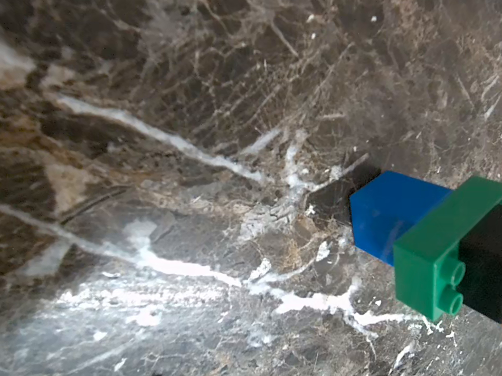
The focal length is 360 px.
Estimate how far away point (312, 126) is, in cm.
16.3
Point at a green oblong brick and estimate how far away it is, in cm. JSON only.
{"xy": [427, 264], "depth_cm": 13.9}
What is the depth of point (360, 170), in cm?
19.0
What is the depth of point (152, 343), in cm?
14.2
